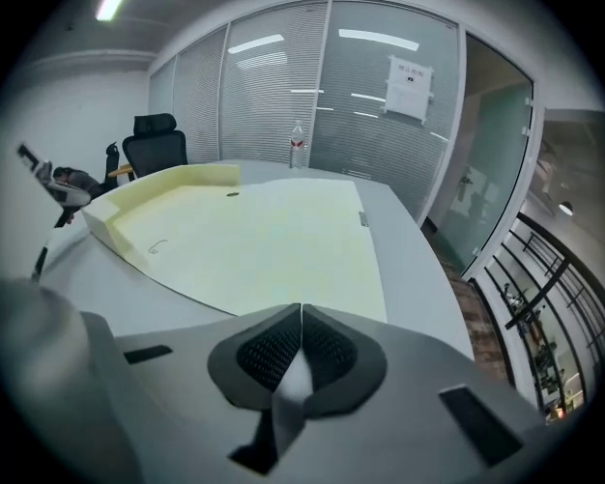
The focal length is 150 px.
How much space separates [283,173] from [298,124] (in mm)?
249

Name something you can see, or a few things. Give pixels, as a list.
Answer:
- railing (544, 283)

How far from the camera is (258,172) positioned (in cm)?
55.3

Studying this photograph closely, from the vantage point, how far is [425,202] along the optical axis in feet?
3.205

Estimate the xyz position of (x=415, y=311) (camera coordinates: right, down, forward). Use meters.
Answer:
(0.119, 0.075, 0.125)

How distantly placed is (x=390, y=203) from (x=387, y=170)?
829 mm

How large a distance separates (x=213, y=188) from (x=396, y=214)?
479 mm

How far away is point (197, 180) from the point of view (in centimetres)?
34.5

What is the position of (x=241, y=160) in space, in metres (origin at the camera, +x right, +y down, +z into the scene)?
(-0.386, -0.506, 0.803)

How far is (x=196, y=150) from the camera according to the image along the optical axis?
4.792 feet

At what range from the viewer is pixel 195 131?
4.332 feet

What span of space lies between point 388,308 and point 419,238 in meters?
0.209

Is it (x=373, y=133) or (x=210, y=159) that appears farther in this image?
(x=210, y=159)

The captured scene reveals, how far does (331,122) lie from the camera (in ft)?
3.040

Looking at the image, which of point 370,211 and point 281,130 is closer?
point 370,211

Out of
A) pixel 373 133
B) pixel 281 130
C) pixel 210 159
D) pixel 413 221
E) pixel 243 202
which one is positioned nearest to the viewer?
pixel 243 202

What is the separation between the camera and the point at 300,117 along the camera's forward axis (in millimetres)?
970

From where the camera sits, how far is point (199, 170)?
12.99 inches
